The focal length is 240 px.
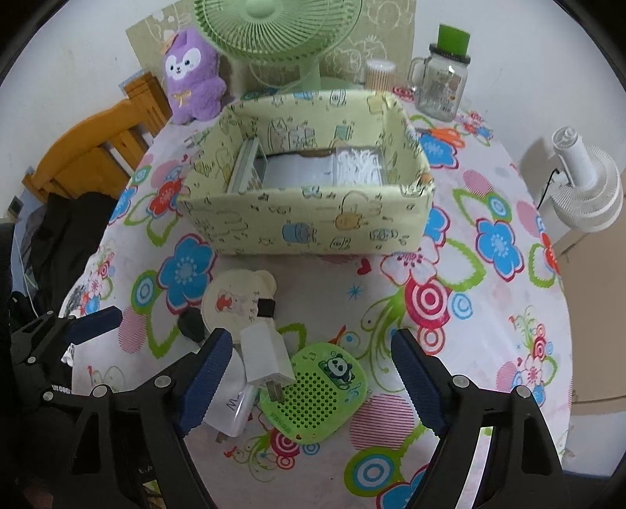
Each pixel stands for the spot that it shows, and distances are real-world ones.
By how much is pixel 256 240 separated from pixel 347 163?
14.0 cm

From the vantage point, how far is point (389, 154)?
0.232 meters

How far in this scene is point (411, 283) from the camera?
0.219m

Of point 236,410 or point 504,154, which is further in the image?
point 504,154

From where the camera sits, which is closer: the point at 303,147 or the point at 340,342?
the point at 340,342

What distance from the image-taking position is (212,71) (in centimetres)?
31.0

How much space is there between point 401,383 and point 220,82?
54.2 centimetres

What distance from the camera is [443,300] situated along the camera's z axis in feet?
0.684

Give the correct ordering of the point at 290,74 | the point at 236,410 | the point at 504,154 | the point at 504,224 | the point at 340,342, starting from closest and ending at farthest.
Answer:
the point at 236,410
the point at 340,342
the point at 504,224
the point at 504,154
the point at 290,74

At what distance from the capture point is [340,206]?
158 mm

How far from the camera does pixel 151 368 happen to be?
0.205 meters

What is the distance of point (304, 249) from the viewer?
22.1 cm

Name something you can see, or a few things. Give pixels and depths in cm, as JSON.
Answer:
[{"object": "charger block", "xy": [266, 358], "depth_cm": 16.0}, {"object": "box", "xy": [308, 217], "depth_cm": 17.2}, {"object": "purple plush", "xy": [194, 76], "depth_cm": 29.8}, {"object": "speaker", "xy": [317, 387], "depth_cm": 18.2}]

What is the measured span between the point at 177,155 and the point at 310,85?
0.262 metres

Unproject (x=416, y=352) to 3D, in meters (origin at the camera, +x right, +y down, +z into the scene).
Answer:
(0.044, 0.035, 0.089)

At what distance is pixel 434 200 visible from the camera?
25.5 cm

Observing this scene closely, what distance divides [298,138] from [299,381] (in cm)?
26.0

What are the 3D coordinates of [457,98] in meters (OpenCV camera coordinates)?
(0.243, -0.281, 0.271)
